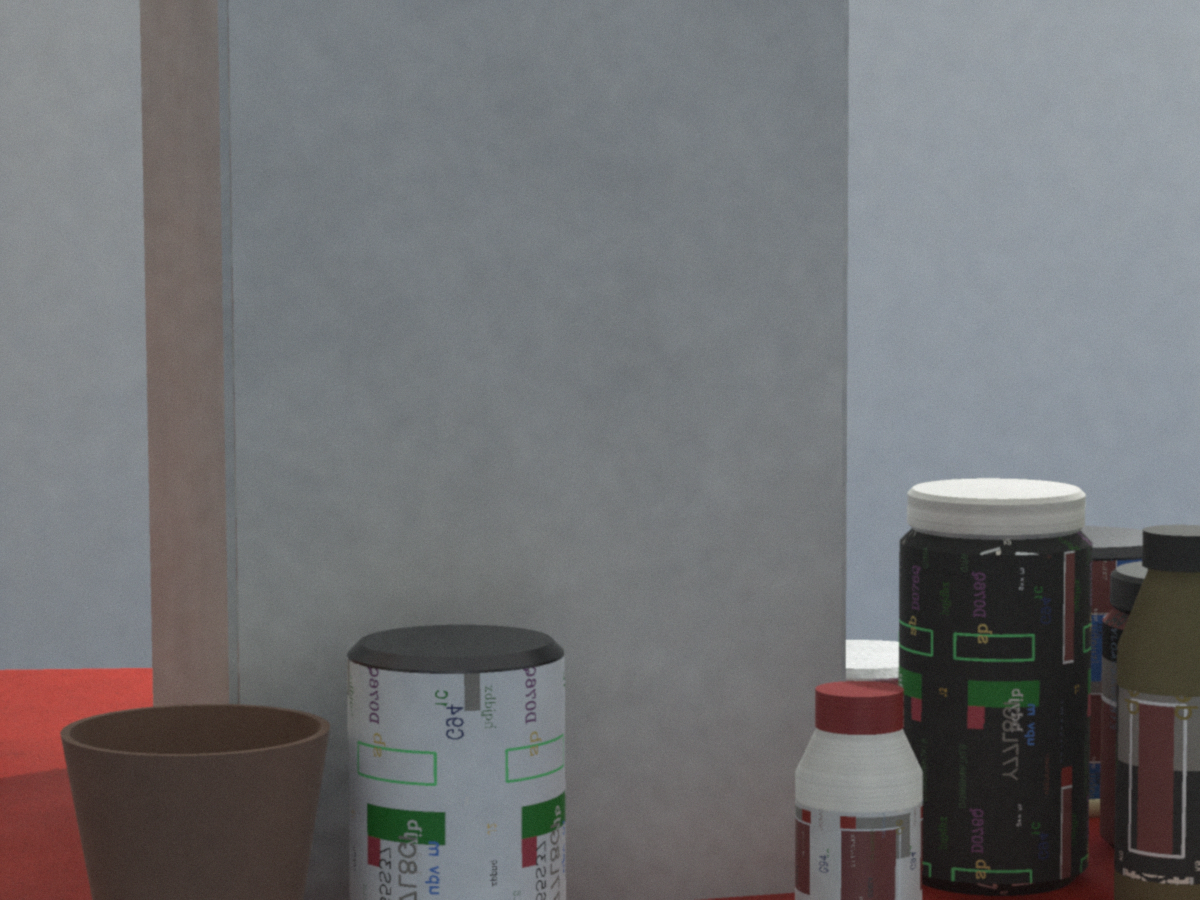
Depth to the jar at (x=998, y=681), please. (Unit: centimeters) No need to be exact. 119cm.
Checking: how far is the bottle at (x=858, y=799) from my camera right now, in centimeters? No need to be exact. 109cm.
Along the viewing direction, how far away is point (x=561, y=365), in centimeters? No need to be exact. 117cm.
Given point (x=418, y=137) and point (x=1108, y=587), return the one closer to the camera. Point (x=418, y=137).
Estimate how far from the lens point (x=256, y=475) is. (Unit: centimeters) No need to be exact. 114cm.
